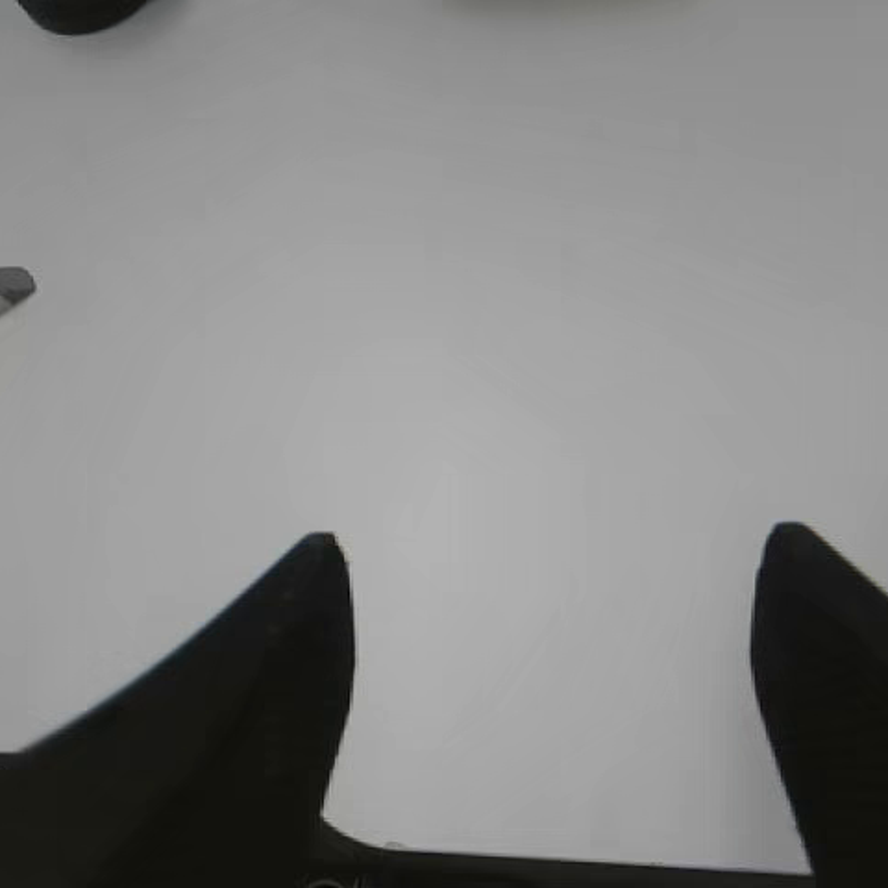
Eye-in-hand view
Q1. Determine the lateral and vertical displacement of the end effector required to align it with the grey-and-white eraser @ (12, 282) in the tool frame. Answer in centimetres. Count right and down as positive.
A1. -23.9, 4.5

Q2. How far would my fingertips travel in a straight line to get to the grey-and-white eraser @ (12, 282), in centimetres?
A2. 39.0

